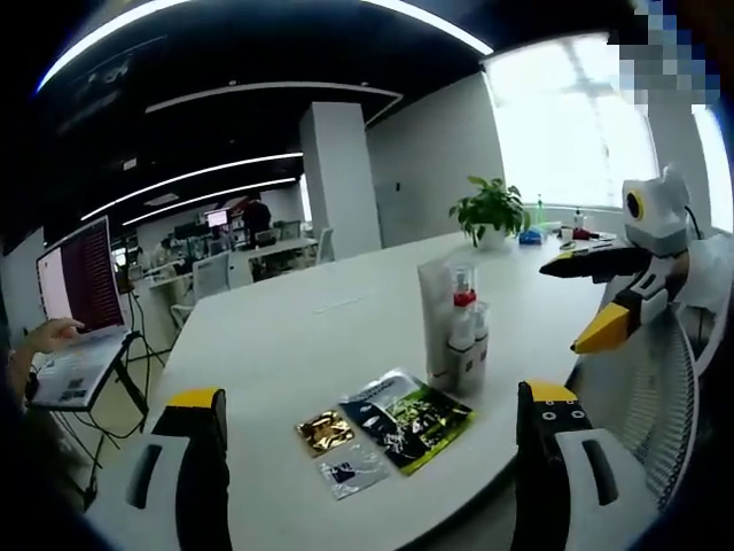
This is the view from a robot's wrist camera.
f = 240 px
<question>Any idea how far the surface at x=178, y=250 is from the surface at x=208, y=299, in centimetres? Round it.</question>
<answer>401</answer>
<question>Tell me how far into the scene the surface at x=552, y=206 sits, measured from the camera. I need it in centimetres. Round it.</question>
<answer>184</answer>
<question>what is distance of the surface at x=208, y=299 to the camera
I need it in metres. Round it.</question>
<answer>0.96</answer>
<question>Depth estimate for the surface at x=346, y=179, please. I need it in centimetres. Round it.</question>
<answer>302</answer>
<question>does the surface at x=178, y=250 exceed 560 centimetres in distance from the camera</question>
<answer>Nope.</answer>
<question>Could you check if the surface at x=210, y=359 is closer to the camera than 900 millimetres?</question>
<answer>Yep.</answer>
